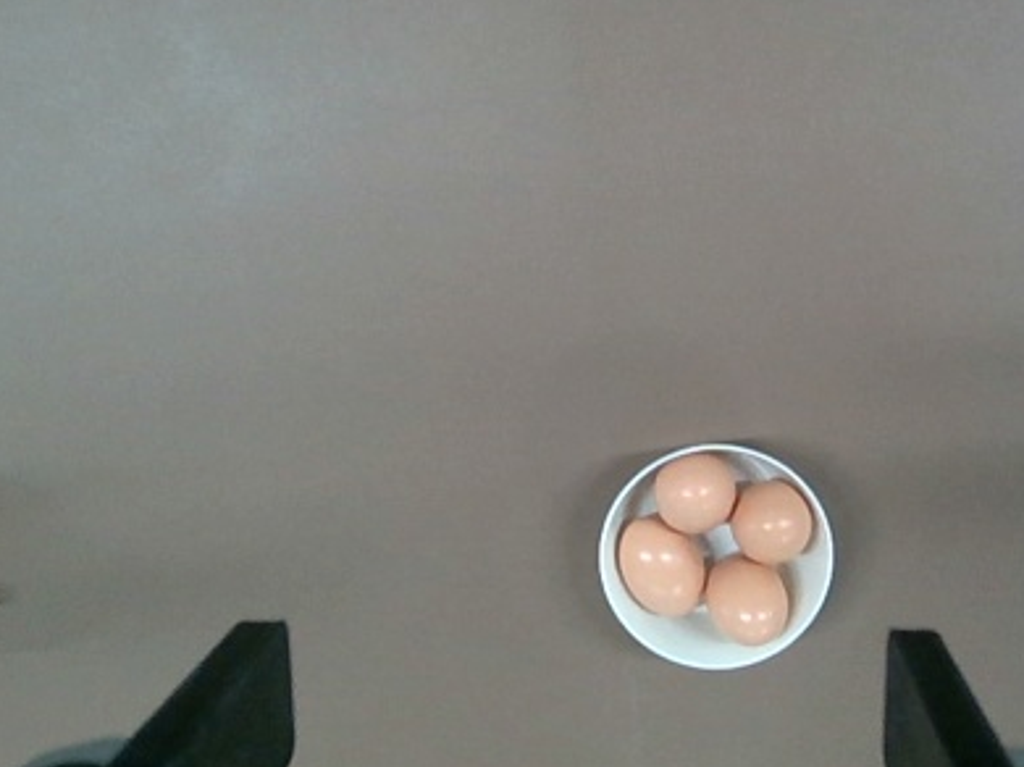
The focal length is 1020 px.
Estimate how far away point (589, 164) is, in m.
0.54
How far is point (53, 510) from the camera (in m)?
0.56
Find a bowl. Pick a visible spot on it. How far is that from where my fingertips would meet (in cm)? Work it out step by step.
Where the fingertips would meet: at (595, 650), depth ≈ 16.4 cm
Bowl: at (618, 600), depth ≈ 52.3 cm
Ahead = object depth − fingertip depth = 52.3 − 16.4 = 35.9 cm
Right of the fingertips ≈ -1.2 cm
Down from the fingertips ≈ 10.5 cm
Distance = √(ahead² + right² + down²) = √(35.9² + (-1.2)² + 10.5²) = 37.4 cm
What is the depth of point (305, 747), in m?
0.58
